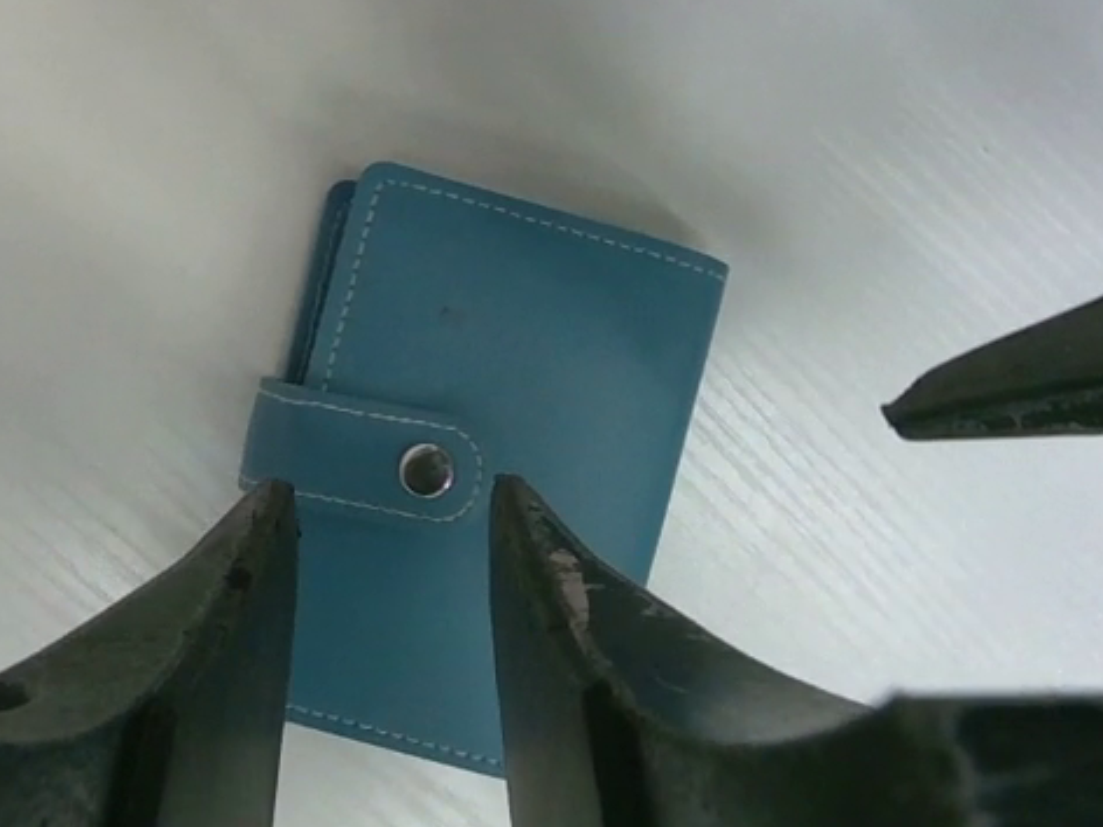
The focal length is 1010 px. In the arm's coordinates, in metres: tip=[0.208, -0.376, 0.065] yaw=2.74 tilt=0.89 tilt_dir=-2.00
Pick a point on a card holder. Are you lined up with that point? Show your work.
Card holder: pixel (496, 370)
Spot straight below the gripper: (386, 476)
Gap right in the image ≈ 0.020 m
Gap up in the image ≈ 0.019 m
Image right, in the arm's axes = (cos(yaw), sin(yaw)) = (cos(2.74), sin(2.74)) = (-0.920, 0.391)
Image up, in the arm's axes = (-sin(yaw), cos(yaw)) = (-0.391, -0.920)
Move = gap right · image right + gap up · image up = 0.020 · (-0.920, 0.391) + 0.019 · (-0.391, -0.920) = (-0.026, -0.010) m
Goal = tip + move = (0.208, -0.376) + (-0.026, -0.010) = (0.182, -0.386) m
Distance to move = √((-0.026)² + (-0.010)²) = 0.028 m
Lined up (within 0.02 m)? 0.028 ≥ 0.02, so no
